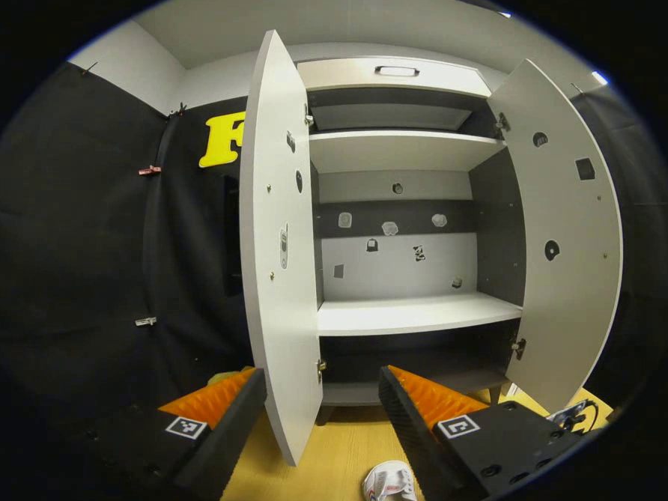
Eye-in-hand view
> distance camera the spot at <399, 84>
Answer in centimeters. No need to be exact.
Roughly 42cm from the viewpoint.
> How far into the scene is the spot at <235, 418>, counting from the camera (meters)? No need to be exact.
I'd say 0.08m.
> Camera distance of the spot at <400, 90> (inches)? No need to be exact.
Approximately 17in.
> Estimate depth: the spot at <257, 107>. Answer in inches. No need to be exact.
It's roughly 8in from the lens.
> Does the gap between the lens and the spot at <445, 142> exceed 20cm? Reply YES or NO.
YES
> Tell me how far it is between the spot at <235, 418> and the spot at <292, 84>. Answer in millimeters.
Close to 502mm.
